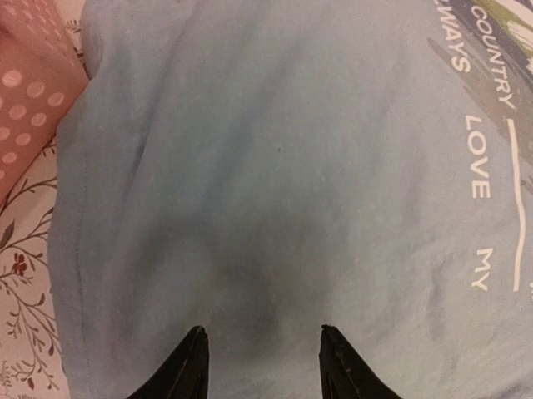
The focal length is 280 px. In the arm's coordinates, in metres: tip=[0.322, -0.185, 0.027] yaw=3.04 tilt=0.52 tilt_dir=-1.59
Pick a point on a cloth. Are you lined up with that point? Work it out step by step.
Cloth: pixel (284, 168)
Spot straight below the gripper: (267, 316)
Gap right in the picture ≈ 0.007 m
Gap up in the picture ≈ 0.066 m
Picture right, in the arm's axes = (cos(yaw), sin(yaw)) = (cos(3.04), sin(3.04)) = (-0.995, 0.101)
Picture up, in the arm's axes = (-sin(yaw), cos(yaw)) = (-0.101, -0.995)
Move = gap right × picture right + gap up × picture up = 0.007 × (-0.995, 0.101) + 0.066 × (-0.101, -0.995) = (-0.014, -0.065) m
Goal = tip + move = (0.322, -0.185) + (-0.014, -0.065) = (0.308, -0.250) m
Distance to move = √((-0.014)² + (-0.065)²) = 0.066 m
Lined up (within 0.02 m)? 0.066 ≥ 0.02, so no
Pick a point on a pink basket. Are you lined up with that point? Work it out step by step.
Pink basket: pixel (43, 78)
Spot straight below the gripper: (267, 316)
Gap right in the picture ≈ -0.098 m
Gap up in the picture ≈ 0.105 m
Picture right, in the arm's axes = (cos(yaw), sin(yaw)) = (cos(3.04), sin(3.04)) = (-0.995, 0.101)
Picture up, in the arm's axes = (-sin(yaw), cos(yaw)) = (-0.101, -0.995)
Move = gap right × picture right + gap up × picture up = -0.098 × (-0.995, 0.101) + 0.105 × (-0.101, -0.995) = (0.087, -0.114) m
Goal = tip + move = (0.322, -0.185) + (0.087, -0.114) = (0.409, -0.299) m
Distance to move = √(0.087² + (-0.114)²) = 0.143 m
Lined up (within 0.02 m)? 0.143 ≥ 0.02, so no
